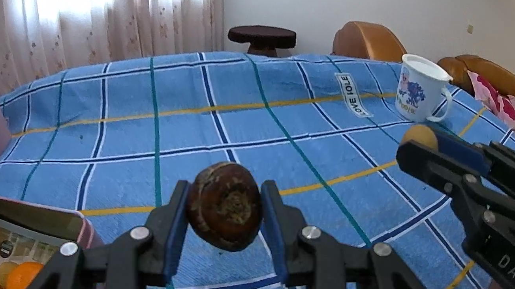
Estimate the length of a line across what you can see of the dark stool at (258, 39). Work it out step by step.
Real size ≈ 58.1 cm
Opposite edges: (227, 35), (295, 44)
Size in the image = √((295 - 227)² + (44 - 35)²) = 69 px
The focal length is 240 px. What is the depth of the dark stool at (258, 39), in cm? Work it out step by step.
Depth = focal length · real size / size in the image = 240 · 58.1 / 69 = 202.1 cm
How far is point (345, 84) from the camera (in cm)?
36.5
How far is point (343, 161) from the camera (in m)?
0.244
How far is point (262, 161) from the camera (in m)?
0.247
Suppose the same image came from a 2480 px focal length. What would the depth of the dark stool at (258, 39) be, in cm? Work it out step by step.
Depth = focal length · real size / size in the image = 2480 · 58.1 / 69 = 2088.2 cm
